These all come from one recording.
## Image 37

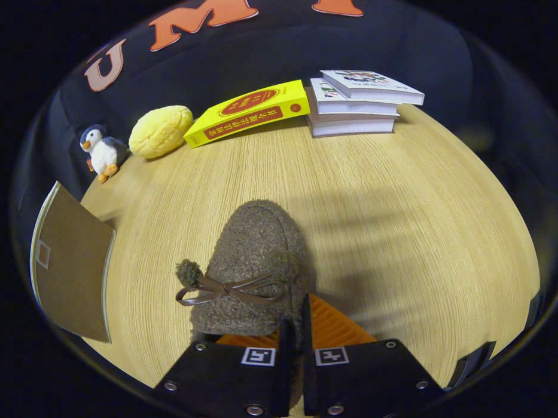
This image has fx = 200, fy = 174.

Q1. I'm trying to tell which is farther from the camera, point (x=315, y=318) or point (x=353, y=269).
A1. point (x=353, y=269)

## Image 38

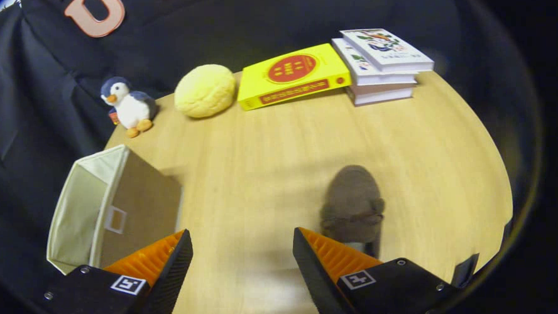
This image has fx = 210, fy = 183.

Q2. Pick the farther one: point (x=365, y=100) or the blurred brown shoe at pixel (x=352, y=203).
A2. point (x=365, y=100)

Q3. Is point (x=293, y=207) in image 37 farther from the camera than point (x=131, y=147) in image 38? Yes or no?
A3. no

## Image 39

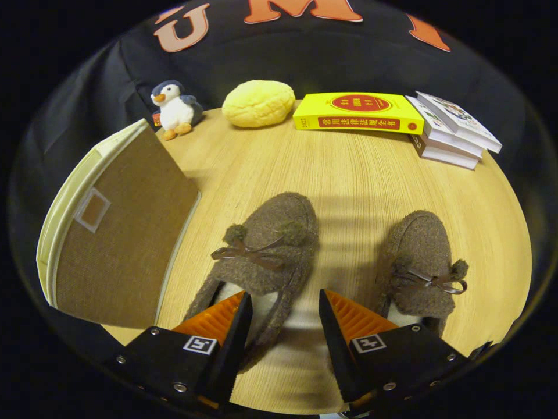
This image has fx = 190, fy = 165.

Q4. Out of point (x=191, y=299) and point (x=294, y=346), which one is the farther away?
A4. point (x=191, y=299)

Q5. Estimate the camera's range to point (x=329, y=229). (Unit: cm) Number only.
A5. 23.1

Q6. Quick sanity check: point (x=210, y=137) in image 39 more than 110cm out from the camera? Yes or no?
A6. no

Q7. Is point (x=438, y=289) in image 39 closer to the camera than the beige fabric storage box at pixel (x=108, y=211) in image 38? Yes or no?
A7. yes

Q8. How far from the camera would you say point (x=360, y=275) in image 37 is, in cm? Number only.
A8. 16.3

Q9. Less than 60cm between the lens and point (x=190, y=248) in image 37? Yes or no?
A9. yes

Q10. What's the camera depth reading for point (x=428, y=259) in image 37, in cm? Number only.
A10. 15.4

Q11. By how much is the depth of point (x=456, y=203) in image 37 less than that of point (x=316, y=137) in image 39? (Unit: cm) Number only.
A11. 16.3

